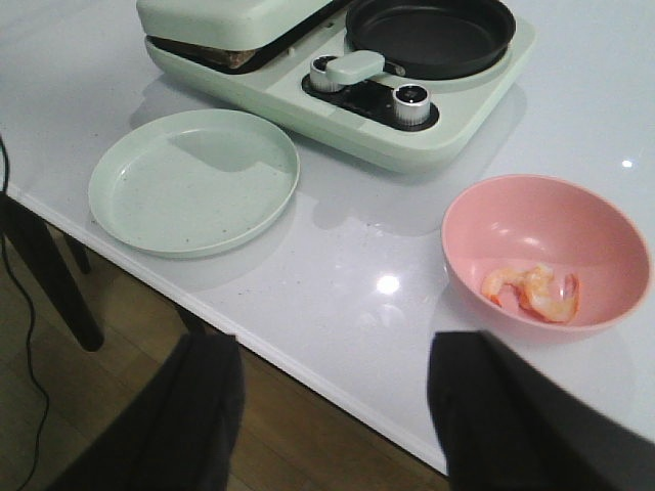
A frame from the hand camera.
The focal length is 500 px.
between the point at (36, 329) and the point at (153, 385) which is further from camera
Answer:
The point at (36, 329).
Between the point at (143, 341) and the point at (487, 323), which is nearer the lens?
Answer:
The point at (487, 323).
Is it the point at (148, 243) or the point at (280, 68) that's closer to the camera?
Answer:
The point at (148, 243).
The point at (148, 243) and the point at (143, 341): distance?
Answer:
Roughly 910 mm.
Find out if the point at (108, 333) is farther than 710 mm from the camera
Return a boolean.
Answer:
True
Could you tell me how far apart the point at (487, 323) and the point at (36, 329) really are?
Answer:
Roughly 1266 mm.
